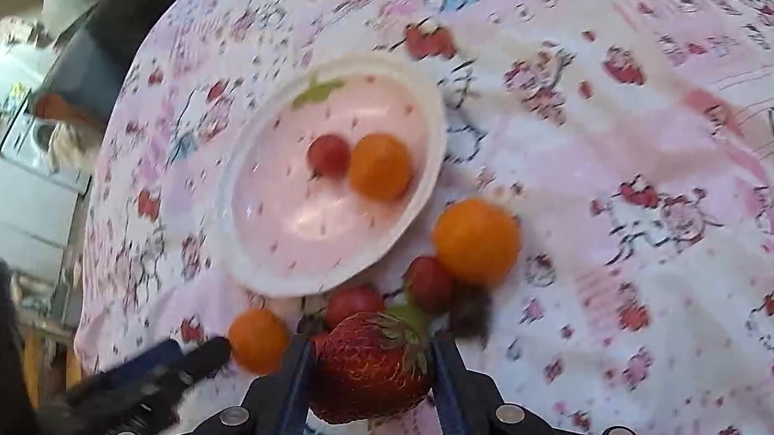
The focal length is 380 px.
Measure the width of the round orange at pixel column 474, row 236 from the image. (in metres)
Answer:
0.043 metres.
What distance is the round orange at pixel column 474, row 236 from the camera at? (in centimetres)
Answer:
17.2 centimetres.
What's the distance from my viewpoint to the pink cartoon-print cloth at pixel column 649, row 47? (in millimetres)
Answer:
161 millimetres.
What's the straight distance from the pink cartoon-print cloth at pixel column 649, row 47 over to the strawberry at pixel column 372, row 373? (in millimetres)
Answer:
238 millimetres.
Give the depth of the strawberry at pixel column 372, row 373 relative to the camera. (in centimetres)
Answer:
10.0 centimetres.
